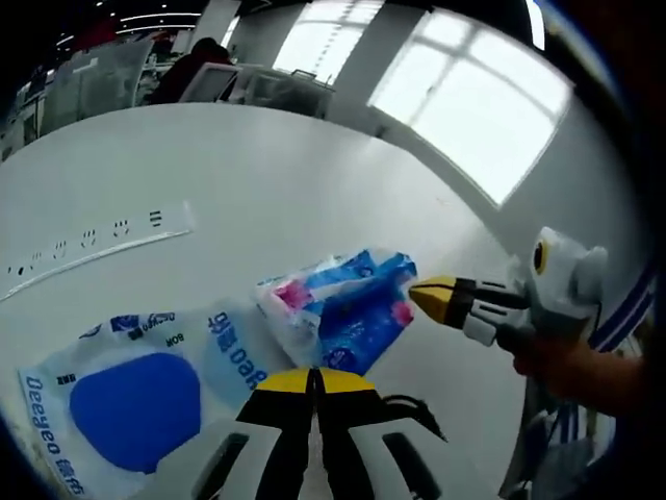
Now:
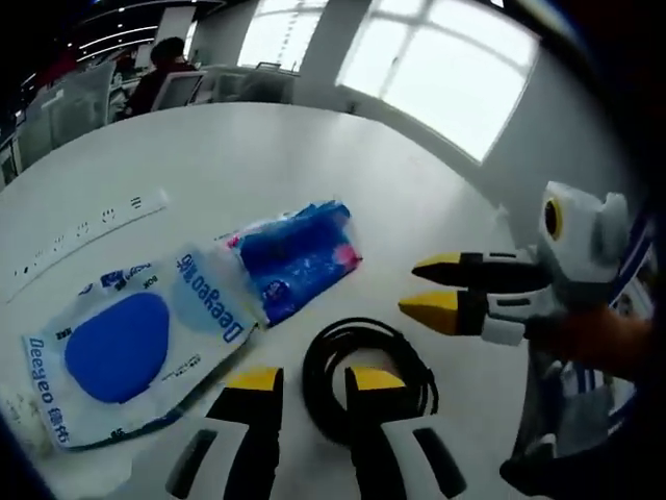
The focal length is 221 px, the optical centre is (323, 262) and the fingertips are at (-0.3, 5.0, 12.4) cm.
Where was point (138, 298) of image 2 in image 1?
[160, 358]
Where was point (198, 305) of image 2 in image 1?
[237, 381]
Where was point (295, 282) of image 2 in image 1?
[359, 349]
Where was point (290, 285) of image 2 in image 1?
[355, 353]
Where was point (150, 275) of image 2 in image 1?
[174, 332]
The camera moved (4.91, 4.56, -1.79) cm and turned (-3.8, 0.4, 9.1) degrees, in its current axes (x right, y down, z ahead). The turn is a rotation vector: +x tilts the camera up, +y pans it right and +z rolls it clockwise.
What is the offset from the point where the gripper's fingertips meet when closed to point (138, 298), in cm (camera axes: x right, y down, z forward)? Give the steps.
Same point in image 1: (160, 358)
Lens distortion: too large to triangulate
Estimated depth ≈ 13.0 cm
Right of the camera ≈ -14.9 cm
Down from the camera ≈ 2.8 cm
From the fingertips = (right, down, depth) - fingertips = (-14.9, 2.8, 13.0) - (-0.3, 5.0, 12.4) = (-14.6, -2.2, 0.6) cm
If I closed now, would that point be between the fingertips? no
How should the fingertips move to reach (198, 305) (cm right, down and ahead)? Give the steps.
Same point in image 1: (237, 381)
Lens distortion: too large to triangulate
Estimated depth ≈ 14.5 cm
Right of the camera ≈ -9.4 cm
Down from the camera ≈ 3.2 cm
From the fingertips = (right, down, depth) - fingertips = (-9.4, 3.2, 14.5) - (-0.3, 5.0, 12.4) = (-9.1, -1.8, 2.1) cm
If I closed now, would that point be between the fingertips? no
